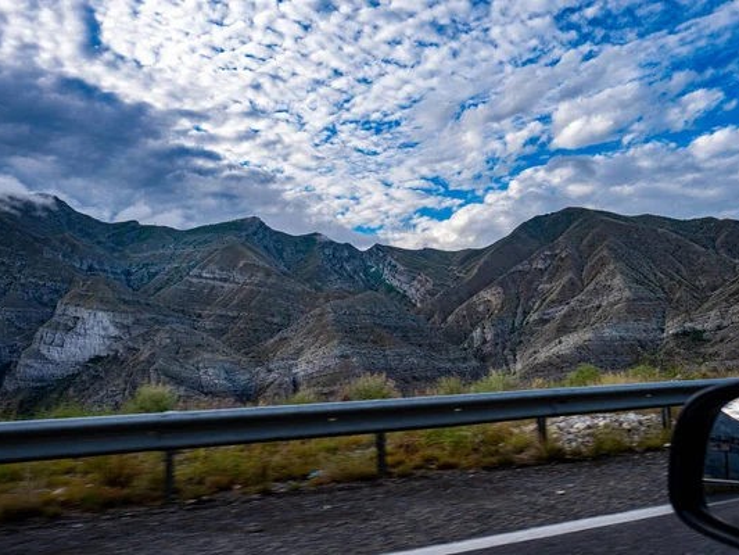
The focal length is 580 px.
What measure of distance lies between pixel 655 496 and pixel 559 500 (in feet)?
2.74

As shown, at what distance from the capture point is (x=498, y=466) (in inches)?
244

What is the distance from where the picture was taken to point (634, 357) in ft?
250

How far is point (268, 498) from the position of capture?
5162mm

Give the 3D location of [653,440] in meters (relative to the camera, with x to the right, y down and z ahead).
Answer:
(3.51, 2.01, 7.15)

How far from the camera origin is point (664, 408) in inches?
302

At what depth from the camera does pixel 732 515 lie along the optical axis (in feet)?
5.97

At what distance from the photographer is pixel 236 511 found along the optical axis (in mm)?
4789

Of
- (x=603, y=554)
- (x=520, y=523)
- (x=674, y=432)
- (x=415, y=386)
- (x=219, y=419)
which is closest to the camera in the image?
(x=674, y=432)

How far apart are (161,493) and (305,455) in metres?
1.59

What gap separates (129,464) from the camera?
5.67 m

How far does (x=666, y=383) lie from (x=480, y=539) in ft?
14.5

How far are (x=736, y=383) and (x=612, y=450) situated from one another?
517 centimetres

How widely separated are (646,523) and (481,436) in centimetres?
283

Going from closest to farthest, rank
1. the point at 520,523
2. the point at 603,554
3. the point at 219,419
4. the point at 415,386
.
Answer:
the point at 603,554
the point at 520,523
the point at 219,419
the point at 415,386

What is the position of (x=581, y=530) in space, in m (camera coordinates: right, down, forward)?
(1.49, 1.78, 4.08)

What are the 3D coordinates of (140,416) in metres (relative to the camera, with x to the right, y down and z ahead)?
(-2.04, 1.25, 5.15)

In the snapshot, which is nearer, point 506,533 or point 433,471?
point 506,533

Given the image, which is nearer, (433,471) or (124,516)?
(124,516)

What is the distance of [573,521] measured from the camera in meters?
4.31

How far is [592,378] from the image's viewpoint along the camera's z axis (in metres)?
11.4

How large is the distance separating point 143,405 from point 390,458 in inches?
152

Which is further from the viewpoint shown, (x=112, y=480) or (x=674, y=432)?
(x=112, y=480)
